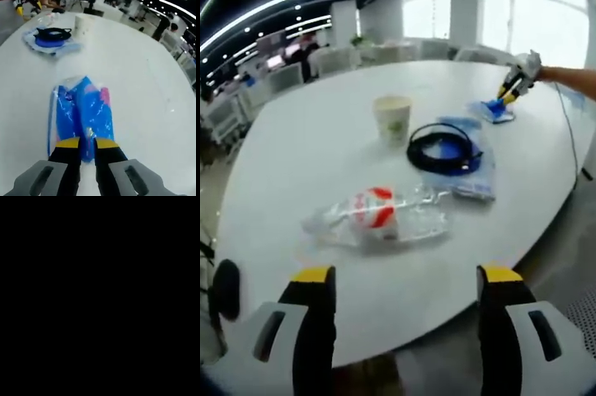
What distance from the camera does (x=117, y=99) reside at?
0.705 ft

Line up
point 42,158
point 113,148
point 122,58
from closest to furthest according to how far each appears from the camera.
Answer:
point 113,148 < point 42,158 < point 122,58

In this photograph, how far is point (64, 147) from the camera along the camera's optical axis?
3.26 inches

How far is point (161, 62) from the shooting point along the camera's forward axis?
45.3 centimetres

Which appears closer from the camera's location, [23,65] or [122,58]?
[23,65]

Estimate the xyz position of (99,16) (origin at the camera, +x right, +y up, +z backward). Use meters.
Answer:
(0.093, 1.649, -1.486)

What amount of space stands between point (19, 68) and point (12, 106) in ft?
0.34

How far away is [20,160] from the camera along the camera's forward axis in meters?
0.10

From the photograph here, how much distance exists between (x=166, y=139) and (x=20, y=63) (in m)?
0.43

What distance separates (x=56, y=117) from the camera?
14.6 cm

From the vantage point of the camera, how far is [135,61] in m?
0.33

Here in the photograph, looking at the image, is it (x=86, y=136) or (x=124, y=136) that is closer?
(x=86, y=136)

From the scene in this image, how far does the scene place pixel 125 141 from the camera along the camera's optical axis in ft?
0.56

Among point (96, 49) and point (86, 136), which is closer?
point (86, 136)

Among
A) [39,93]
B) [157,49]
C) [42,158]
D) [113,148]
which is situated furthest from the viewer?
[157,49]

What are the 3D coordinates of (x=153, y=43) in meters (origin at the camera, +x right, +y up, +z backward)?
(0.479, 0.449, -0.643)

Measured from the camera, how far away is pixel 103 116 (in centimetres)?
15.8

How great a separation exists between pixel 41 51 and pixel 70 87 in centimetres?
13.0

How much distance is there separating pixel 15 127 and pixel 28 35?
0.30 meters

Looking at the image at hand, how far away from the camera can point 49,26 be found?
1.018 ft

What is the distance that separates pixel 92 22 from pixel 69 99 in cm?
26.5

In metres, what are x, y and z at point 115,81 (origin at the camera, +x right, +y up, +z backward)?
(0.043, 0.040, -0.239)

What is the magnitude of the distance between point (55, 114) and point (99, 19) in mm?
698
